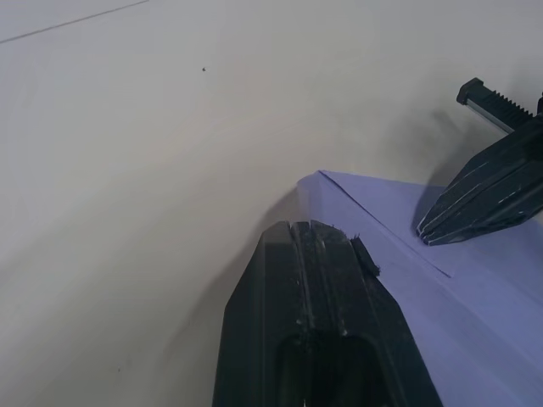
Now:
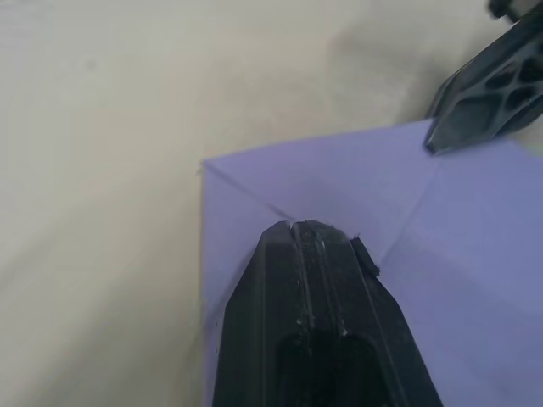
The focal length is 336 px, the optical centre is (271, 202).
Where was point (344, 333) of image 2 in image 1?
on the gripper
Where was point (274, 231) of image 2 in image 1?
on the gripper
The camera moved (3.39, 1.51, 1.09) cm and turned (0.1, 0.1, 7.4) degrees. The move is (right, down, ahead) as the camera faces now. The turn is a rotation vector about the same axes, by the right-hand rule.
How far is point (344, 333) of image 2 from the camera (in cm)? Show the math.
Same point in image 1: it moves with the camera, so can't triangulate
Depth: about 5.4 cm
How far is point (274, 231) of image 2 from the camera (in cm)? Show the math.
Same point in image 1: it moves with the camera, so can't triangulate
Depth: about 7.9 cm
